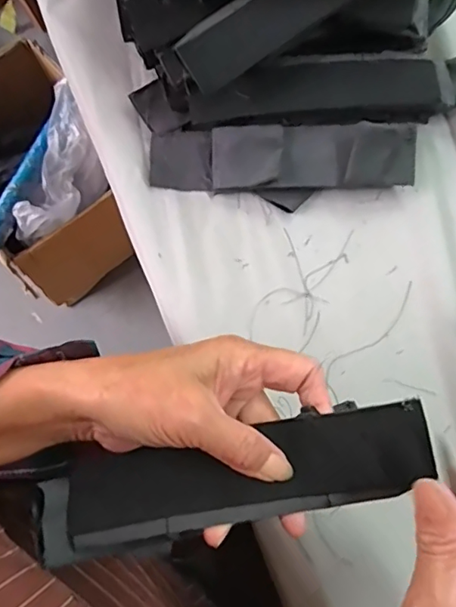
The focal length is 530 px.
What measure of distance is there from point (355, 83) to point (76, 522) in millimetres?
349

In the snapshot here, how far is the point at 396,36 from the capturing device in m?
0.409

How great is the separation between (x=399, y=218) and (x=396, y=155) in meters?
0.047

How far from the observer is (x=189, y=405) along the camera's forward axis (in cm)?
23.7

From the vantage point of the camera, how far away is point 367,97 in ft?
1.290

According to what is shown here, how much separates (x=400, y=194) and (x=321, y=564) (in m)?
0.273

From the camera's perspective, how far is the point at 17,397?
0.865ft

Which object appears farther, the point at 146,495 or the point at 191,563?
the point at 191,563

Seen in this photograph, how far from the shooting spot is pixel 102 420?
0.251 metres

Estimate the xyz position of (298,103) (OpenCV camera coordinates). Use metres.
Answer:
(0.052, -0.147, 0.391)

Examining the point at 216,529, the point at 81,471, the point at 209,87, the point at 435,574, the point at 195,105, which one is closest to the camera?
the point at 435,574

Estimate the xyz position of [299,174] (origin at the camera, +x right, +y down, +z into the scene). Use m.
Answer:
(0.054, -0.098, 0.401)

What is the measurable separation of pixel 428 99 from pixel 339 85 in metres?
0.066

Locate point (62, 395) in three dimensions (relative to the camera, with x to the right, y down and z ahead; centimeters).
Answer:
(-8.0, 4.5, 25.7)

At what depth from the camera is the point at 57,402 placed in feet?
0.853

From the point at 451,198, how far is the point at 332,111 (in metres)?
0.114

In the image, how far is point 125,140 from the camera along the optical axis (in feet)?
1.426

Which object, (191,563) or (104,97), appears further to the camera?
(104,97)

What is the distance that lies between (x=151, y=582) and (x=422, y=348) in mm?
242

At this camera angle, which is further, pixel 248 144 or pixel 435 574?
pixel 248 144

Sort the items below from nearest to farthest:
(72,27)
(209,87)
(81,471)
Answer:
(81,471)
(209,87)
(72,27)

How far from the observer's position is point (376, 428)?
0.251 metres

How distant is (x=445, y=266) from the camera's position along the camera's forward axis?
0.394m
